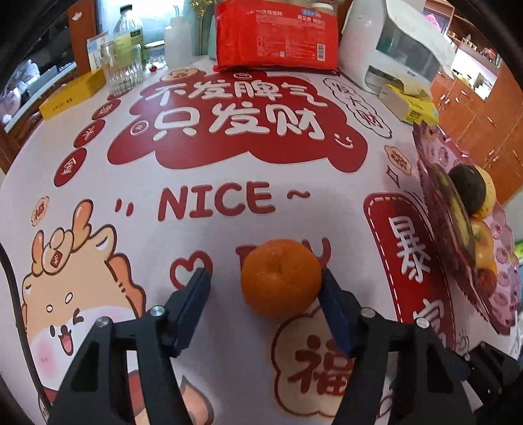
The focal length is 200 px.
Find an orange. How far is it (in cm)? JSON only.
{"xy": [281, 278], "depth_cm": 9.4}
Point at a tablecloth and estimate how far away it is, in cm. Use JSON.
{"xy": [229, 229], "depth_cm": 14.4}
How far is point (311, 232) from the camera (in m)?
0.15
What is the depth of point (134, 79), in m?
0.26
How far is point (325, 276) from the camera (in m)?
0.10
